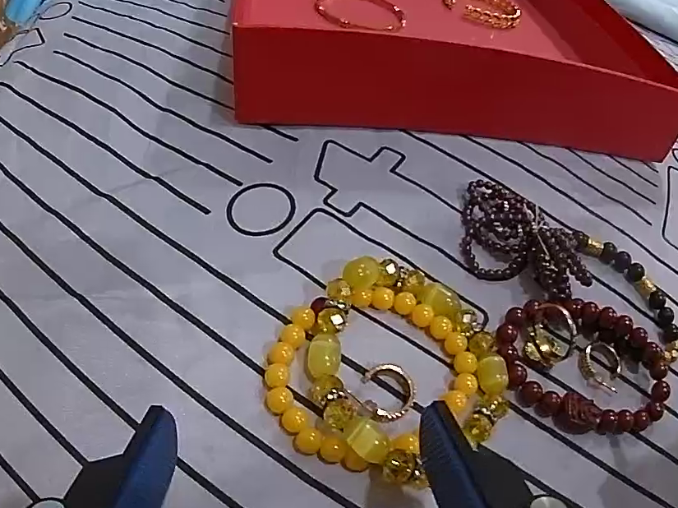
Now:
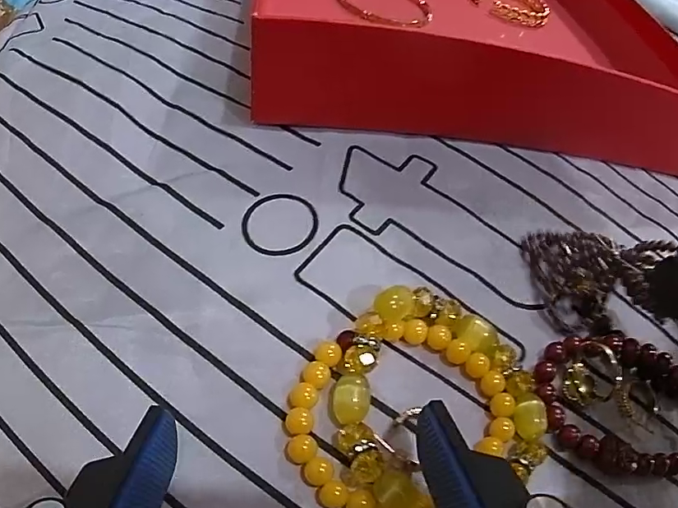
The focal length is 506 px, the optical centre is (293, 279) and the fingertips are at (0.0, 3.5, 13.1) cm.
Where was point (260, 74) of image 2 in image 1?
[242, 78]
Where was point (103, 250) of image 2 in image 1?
[103, 235]
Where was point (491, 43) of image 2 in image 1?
[462, 44]
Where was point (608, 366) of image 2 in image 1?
[566, 327]
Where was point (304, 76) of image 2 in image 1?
[284, 80]
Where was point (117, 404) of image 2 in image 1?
[115, 363]
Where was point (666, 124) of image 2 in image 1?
[632, 112]
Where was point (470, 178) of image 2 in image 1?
[436, 166]
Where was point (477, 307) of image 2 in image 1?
[440, 276]
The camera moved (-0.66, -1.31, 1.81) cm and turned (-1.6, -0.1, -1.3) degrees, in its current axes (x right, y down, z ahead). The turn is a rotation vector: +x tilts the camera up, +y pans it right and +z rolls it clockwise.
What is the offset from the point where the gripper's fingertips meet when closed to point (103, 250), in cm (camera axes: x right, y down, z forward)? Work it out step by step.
Same point in image 1: (103, 235)
Lens distortion: small
With the camera's turn undone = (103, 235) rotated by (1.6, 0.1, 1.3) degrees = (105, 216)
Shift in y = 216 - 250 = -34 px
Pixels from centre = 216 - 279 = -63 px
Depth = (focal length · move down - pixels from centre · move ahead) / shift = (506 · (-1.31) - (-63) · 1.81) / (-34) = (-662.86 - (-114.03)) / (-34) = -548.83 / (-34) = 16.1 cm
Right of the camera ≈ -6.4 cm
Down from the camera ≈ -1.0 cm
From the fingertips = (right, down, depth) - fingertips = (-6.4, -1.0, 16.1) - (0.0, 3.5, 13.1) = (-6.4, -4.5, 3.0) cm
Between the fingers? no
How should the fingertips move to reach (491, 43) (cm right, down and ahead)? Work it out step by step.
Same point in image 1: (462, 44)
Lens distortion: too large to triangulate
Estimated depth ≈ 15.8 cm
Right of the camera ≈ 7.1 cm
Down from the camera ≈ -8.5 cm
From the fingertips = (right, down, depth) - fingertips = (7.1, -8.5, 15.8) - (0.0, 3.5, 13.1) = (7.1, -12.0, 2.7) cm
Between the fingers? no
